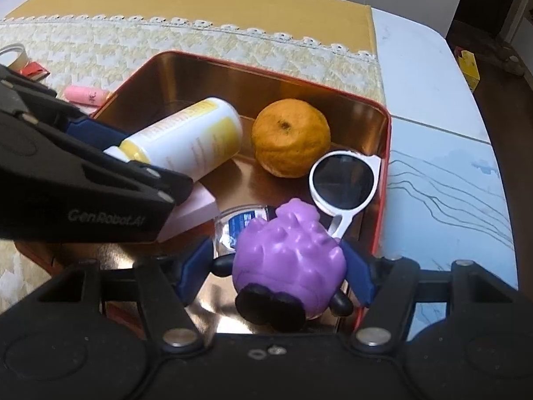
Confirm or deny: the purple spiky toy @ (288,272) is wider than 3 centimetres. yep
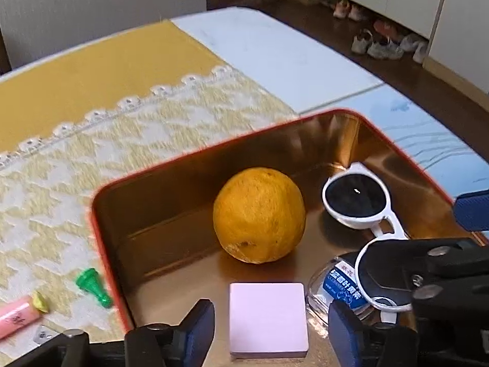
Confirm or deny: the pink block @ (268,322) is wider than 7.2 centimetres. nope
